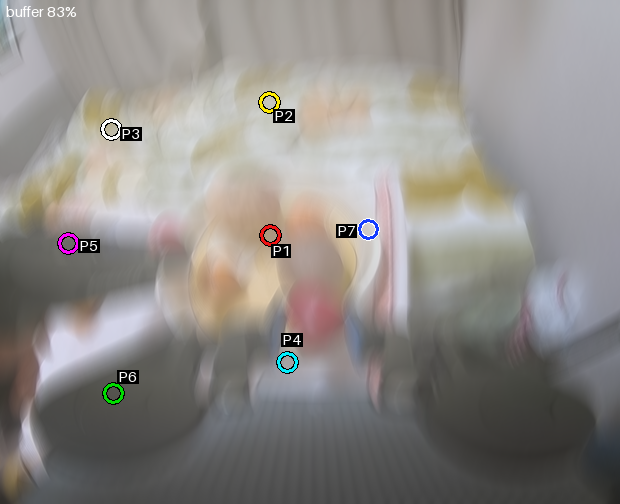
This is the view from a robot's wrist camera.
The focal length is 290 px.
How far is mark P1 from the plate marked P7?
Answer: 10.1 cm.
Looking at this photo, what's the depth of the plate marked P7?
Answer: 25.0 cm.
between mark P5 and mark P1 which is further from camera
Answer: Mark P1.
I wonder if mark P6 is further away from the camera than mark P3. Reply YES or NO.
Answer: NO.
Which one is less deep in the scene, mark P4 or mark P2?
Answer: Mark P4.
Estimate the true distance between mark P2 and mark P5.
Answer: 92.5 cm.
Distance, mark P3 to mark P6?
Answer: 125.0 cm.
